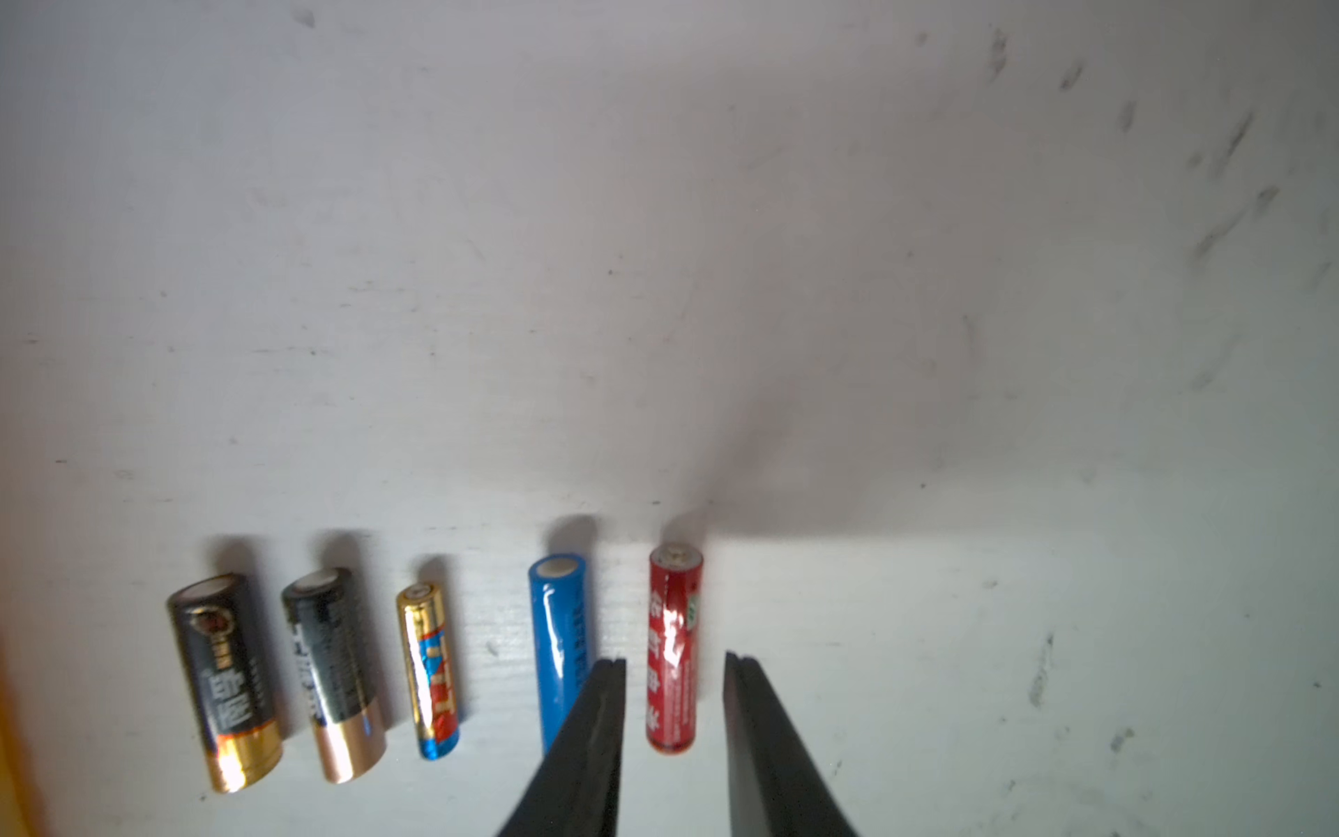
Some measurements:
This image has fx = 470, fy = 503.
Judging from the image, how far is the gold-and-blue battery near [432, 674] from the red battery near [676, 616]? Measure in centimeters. The distance is about 6.2 centimeters.
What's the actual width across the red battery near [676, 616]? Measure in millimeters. Somewhere near 13 millimeters.
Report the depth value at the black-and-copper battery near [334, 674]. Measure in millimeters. 112 millimeters or so.
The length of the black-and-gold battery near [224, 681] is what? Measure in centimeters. Best guess, 5.0 centimeters.
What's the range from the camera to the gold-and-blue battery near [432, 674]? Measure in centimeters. Roughly 11.6 centimeters from the viewpoint.
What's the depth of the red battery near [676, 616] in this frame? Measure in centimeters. Roughly 11.0 centimeters.
